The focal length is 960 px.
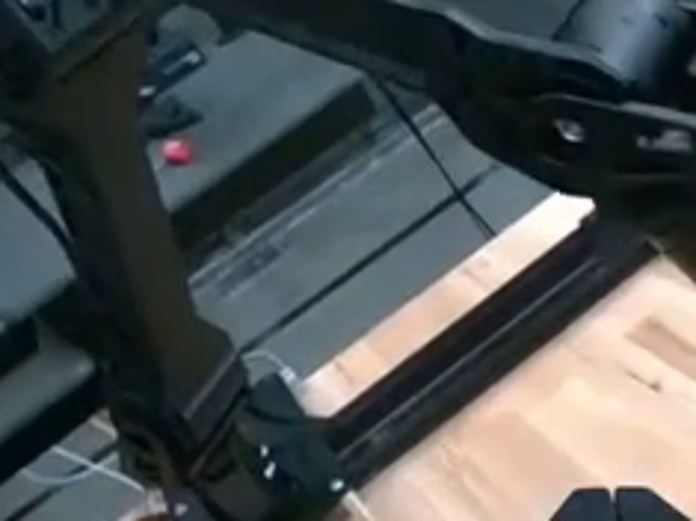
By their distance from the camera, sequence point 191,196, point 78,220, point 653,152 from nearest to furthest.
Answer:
point 653,152
point 78,220
point 191,196

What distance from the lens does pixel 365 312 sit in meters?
2.73

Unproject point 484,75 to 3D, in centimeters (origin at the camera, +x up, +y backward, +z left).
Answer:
(6.6, -35.2, -5.0)

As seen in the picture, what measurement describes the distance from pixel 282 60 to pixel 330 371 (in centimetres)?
50.1

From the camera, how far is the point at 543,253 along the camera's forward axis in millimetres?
778

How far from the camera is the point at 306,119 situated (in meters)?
0.99

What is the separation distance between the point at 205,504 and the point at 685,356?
0.33 m

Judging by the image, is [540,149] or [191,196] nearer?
[540,149]

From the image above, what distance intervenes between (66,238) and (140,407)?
0.12 m

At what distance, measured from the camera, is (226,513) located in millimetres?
651

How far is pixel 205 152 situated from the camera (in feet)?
3.42

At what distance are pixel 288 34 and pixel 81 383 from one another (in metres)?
0.64

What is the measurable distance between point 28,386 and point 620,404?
2.089ft

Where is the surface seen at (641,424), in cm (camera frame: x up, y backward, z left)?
(-10.0, -56.1, -17.9)

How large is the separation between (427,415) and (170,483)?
0.585 feet

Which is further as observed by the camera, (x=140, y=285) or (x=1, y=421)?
(x=1, y=421)

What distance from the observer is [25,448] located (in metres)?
0.97

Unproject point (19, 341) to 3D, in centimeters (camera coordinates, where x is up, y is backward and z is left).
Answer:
(-8.8, -106.2, 33.0)

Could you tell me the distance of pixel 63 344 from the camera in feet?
3.41

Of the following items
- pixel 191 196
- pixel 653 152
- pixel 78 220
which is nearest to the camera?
pixel 653 152

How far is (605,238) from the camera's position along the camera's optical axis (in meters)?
0.73

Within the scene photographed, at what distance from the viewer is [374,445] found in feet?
2.24
